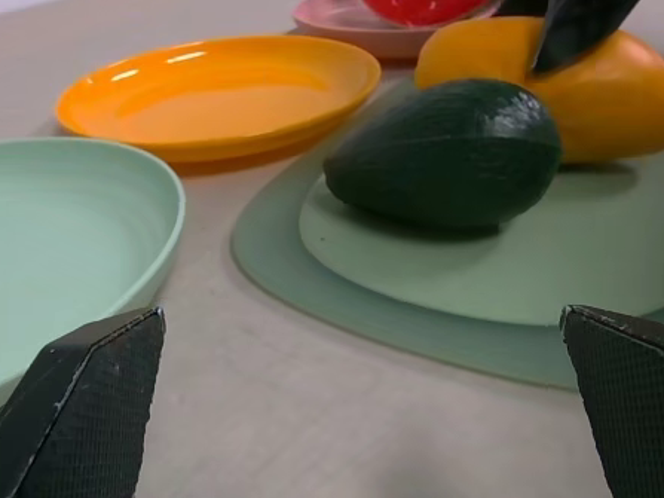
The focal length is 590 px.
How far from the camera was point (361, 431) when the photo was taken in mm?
157

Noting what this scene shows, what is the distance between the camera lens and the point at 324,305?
20.1 cm

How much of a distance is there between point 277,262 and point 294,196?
0.050 meters

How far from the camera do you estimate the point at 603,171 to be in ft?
0.873

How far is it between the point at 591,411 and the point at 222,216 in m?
0.191

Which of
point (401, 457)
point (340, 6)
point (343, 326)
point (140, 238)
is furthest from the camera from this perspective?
point (340, 6)

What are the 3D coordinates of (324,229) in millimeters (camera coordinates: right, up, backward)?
(-3, 8, -239)

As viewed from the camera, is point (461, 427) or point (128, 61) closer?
point (461, 427)

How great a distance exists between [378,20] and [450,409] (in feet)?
1.452

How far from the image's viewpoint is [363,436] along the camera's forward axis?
0.156m

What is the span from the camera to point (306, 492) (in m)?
0.142

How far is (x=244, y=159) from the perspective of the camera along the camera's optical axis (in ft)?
0.984

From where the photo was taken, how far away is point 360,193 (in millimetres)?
227

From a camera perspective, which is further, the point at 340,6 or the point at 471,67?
the point at 340,6

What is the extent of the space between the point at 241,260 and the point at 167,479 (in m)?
0.097

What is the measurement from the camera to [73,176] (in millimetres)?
278

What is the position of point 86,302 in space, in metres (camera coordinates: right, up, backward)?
(-0.088, -0.019, -0.205)

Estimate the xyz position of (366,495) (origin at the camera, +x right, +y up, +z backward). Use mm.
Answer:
(8, -61, -141)

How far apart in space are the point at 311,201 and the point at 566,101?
0.381ft

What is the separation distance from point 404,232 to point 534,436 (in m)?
0.101

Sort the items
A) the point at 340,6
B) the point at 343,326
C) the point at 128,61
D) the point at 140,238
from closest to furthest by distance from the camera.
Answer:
1. the point at 343,326
2. the point at 140,238
3. the point at 128,61
4. the point at 340,6

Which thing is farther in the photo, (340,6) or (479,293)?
(340,6)

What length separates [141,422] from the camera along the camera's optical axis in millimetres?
88
